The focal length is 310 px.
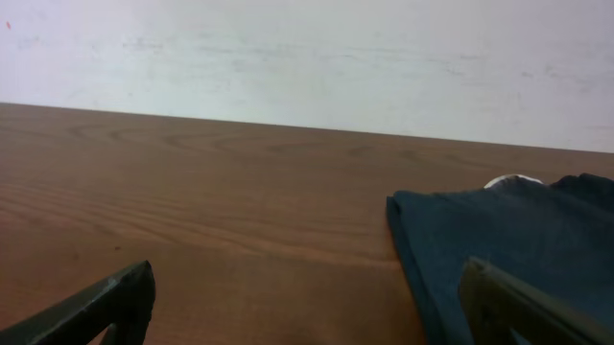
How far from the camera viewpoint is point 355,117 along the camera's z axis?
1.954 ft

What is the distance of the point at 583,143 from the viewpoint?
55.2 cm

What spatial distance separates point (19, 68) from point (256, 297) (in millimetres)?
754

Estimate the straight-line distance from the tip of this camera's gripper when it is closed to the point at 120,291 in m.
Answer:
0.050

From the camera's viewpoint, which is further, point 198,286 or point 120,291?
point 198,286

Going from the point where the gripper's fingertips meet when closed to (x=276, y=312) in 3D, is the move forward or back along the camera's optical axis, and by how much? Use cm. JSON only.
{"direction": "forward", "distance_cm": 17.5}

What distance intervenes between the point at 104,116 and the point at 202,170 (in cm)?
33.5

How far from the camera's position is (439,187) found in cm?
44.5

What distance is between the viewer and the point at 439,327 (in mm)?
230

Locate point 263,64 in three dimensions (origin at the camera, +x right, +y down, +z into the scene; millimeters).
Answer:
(-75, -197, 573)

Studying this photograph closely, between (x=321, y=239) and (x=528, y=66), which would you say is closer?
(x=321, y=239)

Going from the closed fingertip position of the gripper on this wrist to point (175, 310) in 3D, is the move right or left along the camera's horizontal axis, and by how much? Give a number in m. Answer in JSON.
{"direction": "left", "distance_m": 0.112}

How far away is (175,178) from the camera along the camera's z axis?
44.8 cm

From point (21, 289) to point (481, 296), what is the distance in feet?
1.218

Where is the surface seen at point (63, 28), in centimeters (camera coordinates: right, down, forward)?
(-46.7, -27.8, 59.9)

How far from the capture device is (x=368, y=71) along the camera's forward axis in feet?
1.811

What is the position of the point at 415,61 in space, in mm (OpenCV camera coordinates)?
(192, -188, 533)

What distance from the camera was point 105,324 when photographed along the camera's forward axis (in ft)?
0.241

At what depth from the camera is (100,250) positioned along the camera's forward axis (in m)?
0.324

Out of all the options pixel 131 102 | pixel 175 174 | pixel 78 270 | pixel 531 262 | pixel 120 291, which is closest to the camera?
pixel 120 291

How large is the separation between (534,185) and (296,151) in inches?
13.14

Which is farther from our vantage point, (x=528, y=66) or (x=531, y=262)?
(x=528, y=66)

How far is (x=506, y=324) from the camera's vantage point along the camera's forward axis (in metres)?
0.077

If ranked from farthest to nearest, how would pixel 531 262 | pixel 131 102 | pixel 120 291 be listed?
pixel 131 102 > pixel 531 262 > pixel 120 291

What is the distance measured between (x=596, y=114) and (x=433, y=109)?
26.8 cm

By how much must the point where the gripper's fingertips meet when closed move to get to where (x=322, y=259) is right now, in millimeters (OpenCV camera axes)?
(20, 57, 229)

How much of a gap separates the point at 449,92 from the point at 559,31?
0.576 feet
